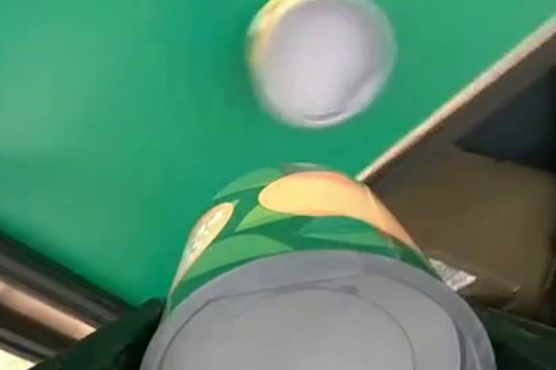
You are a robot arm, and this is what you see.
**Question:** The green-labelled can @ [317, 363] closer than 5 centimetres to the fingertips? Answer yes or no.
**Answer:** Yes.

